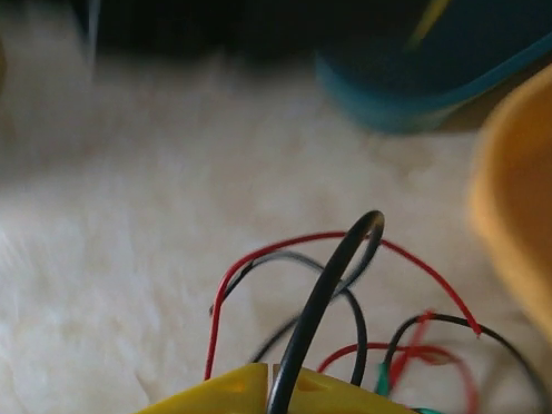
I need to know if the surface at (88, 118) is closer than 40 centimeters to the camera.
Yes
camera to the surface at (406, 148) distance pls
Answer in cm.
24.9
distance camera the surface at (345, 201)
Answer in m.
0.247
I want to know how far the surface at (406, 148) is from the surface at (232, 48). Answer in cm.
19.5
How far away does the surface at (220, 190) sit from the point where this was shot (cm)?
25.9
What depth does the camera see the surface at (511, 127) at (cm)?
18.5
